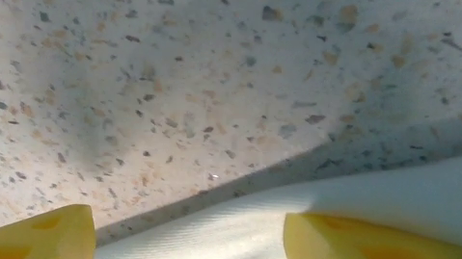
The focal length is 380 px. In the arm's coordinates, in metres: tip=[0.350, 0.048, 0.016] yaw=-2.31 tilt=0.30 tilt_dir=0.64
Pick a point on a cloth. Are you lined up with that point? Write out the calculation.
Cloth: at (218, 257)
Going straight down, the gripper lands at: (198, 207)
Offset right in the picture ≈ 0.006 m
Offset up in the picture ≈ -0.014 m
Picture right, in the arm's axes = (cos(yaw), sin(yaw)) = (cos(-2.31), sin(-2.31)) = (-0.674, -0.739)
Picture up, in the arm's axes = (-sin(yaw), cos(yaw)) = (0.739, -0.674)
Move = offset right · picture right + offset up · picture up = 0.006 · (-0.674, -0.739) + (-0.014) · (0.739, -0.674) = (-0.014, 0.005) m
Goal = tip + move = (0.350, 0.048) + (-0.014, 0.005) = (0.336, 0.053) m
Distance to move = √((-0.014)² + 0.005²) = 0.015 m
Lined up (within 0.02 m)? 0.015 < 0.02, so yes
